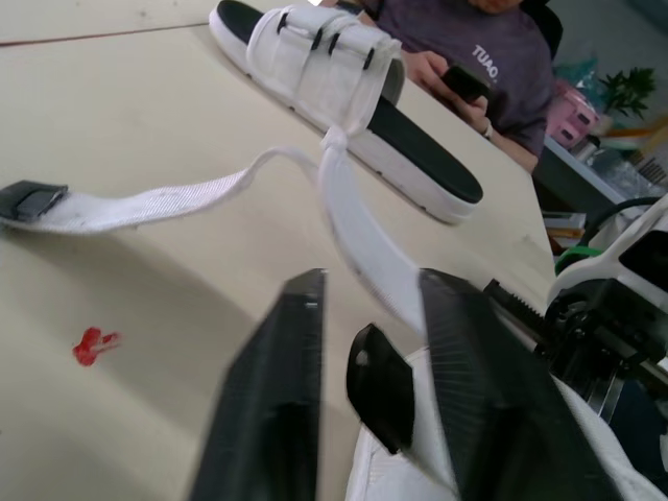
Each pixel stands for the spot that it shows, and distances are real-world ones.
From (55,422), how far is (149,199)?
2.96 inches

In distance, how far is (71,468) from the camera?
0.10m

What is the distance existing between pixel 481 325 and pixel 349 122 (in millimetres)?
262

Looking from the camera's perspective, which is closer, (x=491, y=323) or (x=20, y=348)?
(x=491, y=323)

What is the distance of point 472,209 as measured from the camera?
0.33 metres

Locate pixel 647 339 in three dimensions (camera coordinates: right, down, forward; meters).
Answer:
(0.137, 0.039, 0.178)

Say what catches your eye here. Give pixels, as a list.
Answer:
- loose strap (360, 240)

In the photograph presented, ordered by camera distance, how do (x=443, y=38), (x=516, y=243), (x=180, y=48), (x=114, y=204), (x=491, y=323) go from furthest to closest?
(x=443, y=38) → (x=516, y=243) → (x=180, y=48) → (x=114, y=204) → (x=491, y=323)

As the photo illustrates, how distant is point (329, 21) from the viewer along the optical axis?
0.30m

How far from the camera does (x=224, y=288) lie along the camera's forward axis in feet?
0.55

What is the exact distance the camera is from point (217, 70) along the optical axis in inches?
11.71

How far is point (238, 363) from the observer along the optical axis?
0.232 feet

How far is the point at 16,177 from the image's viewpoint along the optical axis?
0.490 feet

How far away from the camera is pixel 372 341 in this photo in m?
0.09

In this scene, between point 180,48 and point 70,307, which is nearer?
point 70,307

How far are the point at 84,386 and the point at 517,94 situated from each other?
3.498 ft

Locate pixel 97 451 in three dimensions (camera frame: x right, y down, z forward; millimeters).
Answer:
(-61, 52, 106)

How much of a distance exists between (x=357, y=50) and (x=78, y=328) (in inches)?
9.94
